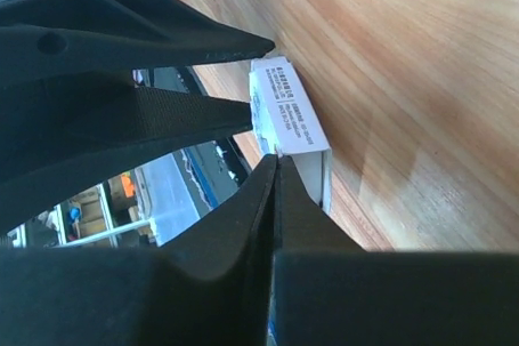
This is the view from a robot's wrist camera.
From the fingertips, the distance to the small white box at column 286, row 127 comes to 15 millimeters.
